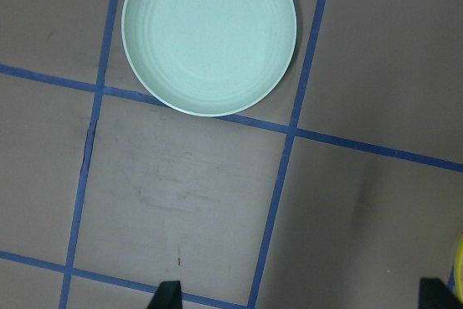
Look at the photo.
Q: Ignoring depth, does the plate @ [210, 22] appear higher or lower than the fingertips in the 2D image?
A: The plate @ [210, 22] is higher in the 2D image.
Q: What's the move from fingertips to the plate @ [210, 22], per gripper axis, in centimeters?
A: Estimate: 8.1cm to the left, 17.7cm up and 32.2cm forward.
